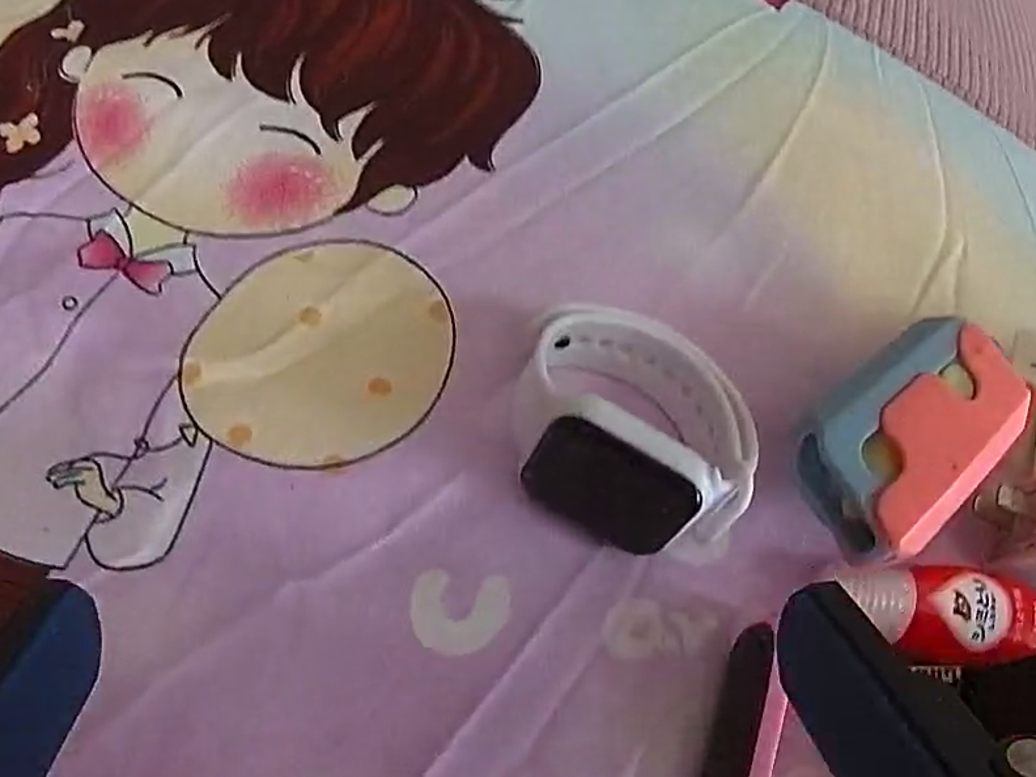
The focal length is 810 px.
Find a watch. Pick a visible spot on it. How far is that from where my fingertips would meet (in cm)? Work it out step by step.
Where the fingertips would meet: at (432, 569), depth: about 13.1 cm
Watch: at (644, 488), depth: about 16.1 cm
Forward = object depth - fingertip depth = 16.1 - 13.1 = 3.0 cm
Right of the fingertips: about 4.4 cm
Down from the fingertips: about -0.8 cm
Straight-line distance = sqrt(forward^2 + right^2 + down^2) = sqrt(3.0^2 + 4.4^2 + (-0.8)^2) = 5.4 cm
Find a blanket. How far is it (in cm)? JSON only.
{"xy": [113, 199], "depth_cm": 20.6}
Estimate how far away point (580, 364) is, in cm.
20.1
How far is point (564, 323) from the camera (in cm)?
18.5
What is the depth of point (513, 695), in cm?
15.9
